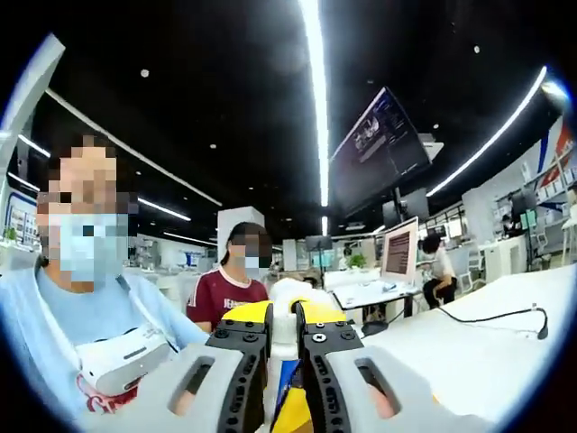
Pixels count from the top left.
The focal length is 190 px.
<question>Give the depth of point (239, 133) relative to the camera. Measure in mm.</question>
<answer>2576mm.</answer>
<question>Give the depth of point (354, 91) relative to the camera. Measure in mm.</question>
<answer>1876mm.</answer>
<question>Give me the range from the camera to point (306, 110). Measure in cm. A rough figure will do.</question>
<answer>222cm.</answer>
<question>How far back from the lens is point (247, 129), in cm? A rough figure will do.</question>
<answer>249cm.</answer>
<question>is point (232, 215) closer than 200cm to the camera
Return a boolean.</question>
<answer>False</answer>
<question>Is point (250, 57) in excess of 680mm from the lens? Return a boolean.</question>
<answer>True</answer>
